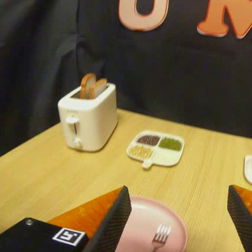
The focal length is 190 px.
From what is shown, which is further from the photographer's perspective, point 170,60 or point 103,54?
point 103,54

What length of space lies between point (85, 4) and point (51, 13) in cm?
19.5

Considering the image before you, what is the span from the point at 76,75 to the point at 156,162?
0.739 metres

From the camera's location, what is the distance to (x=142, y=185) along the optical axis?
0.464 m

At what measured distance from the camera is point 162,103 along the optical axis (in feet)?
2.842

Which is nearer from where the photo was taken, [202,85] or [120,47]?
[202,85]

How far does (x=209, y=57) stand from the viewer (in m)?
0.617

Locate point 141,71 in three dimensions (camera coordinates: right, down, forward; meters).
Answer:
(0.062, -0.282, 0.841)

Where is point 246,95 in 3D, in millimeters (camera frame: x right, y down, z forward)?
(442, -128, 605)

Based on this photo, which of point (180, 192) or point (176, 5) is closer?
point (180, 192)

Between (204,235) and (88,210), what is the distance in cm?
31.5

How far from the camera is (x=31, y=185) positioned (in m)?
0.456

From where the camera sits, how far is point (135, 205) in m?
0.392

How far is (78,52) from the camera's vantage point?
0.955 m

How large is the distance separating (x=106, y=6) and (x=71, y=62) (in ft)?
1.236

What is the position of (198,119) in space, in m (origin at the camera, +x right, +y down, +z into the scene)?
(0.309, -0.030, 0.787)

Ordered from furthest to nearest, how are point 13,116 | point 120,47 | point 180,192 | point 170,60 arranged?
point 13,116 > point 120,47 > point 170,60 > point 180,192

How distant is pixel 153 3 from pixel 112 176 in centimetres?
73.0

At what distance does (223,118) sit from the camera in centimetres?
71.3

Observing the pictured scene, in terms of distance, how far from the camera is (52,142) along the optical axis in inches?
25.45

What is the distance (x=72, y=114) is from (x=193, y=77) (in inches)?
19.05

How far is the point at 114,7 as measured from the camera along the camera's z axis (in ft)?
2.430

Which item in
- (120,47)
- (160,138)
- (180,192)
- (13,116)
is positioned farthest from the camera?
(13,116)
